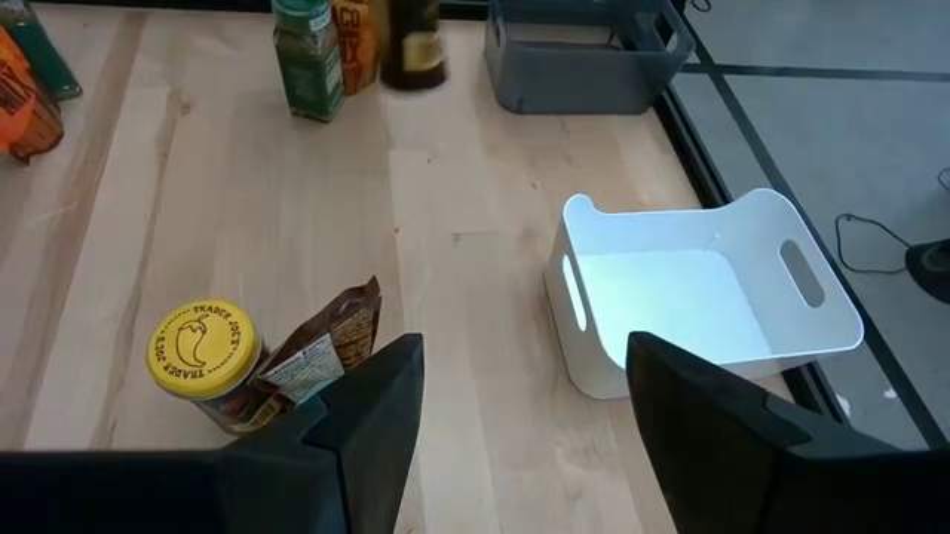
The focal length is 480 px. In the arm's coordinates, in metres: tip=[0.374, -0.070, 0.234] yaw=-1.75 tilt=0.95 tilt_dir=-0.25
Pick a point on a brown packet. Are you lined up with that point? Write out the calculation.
Brown packet: pixel (328, 346)
Going straight down, the gripper lands at: (452, 503)
Gap right in the picture ≈ -0.073 m
Gap up in the picture ≈ 0.058 m
Picture right, in the arm's axes = (cos(yaw), sin(yaw)) = (cos(-1.75), sin(-1.75)) = (-0.178, -0.984)
Picture up, in the arm's axes = (-sin(yaw), cos(yaw)) = (0.984, -0.178)
Move = gap right × picture right + gap up × picture up = -0.073 × (-0.178, -0.984) + 0.058 × (0.984, -0.178) = (0.070, 0.062) m
Goal = tip + move = (0.374, -0.070) + (0.070, 0.062) = (0.444, -0.008) m
Distance to move = √(0.070² + 0.062²) = 0.094 m
Lined up (within 0.02 m)? 0.094 ≥ 0.02, so no
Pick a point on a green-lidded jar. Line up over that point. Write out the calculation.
Green-lidded jar: pixel (305, 31)
Going straight down, the gripper lands at: (452, 503)
Gap right in the picture ≈ -0.137 m
Gap up in the picture ≈ 0.321 m
Picture right, in the arm's axes = (cos(yaw), sin(yaw)) = (cos(-1.75), sin(-1.75)) = (-0.178, -0.984)
Picture up, in the arm's axes = (-sin(yaw), cos(yaw)) = (0.984, -0.178)
Move = gap right × picture right + gap up × picture up = -0.137 × (-0.178, -0.984) + 0.321 × (0.984, -0.178) = (0.340, 0.078) m
Goal = tip + move = (0.374, -0.070) + (0.340, 0.078) = (0.714, 0.008) m
Distance to move = √(0.340² + 0.078²) = 0.349 m
Lined up before the move (within 0.02 m)? 0.349 ≥ 0.02, so no
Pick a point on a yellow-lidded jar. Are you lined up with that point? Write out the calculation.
Yellow-lidded jar: pixel (205, 343)
Going straight down, the gripper lands at: (452, 503)
Gap right in the picture ≈ -0.128 m
Gap up in the picture ≈ 0.051 m
Picture right, in the arm's axes = (cos(yaw), sin(yaw)) = (cos(-1.75), sin(-1.75)) = (-0.178, -0.984)
Picture up, in the arm's axes = (-sin(yaw), cos(yaw)) = (0.984, -0.178)
Move = gap right × picture right + gap up × picture up = -0.128 × (-0.178, -0.984) + 0.051 × (0.984, -0.178) = (0.073, 0.117) m
Goal = tip + move = (0.374, -0.070) + (0.073, 0.117) = (0.447, 0.047) m
Distance to move = √(0.073² + 0.117²) = 0.138 m
Lined up (within 0.02 m)? 0.138 ≥ 0.02, so no
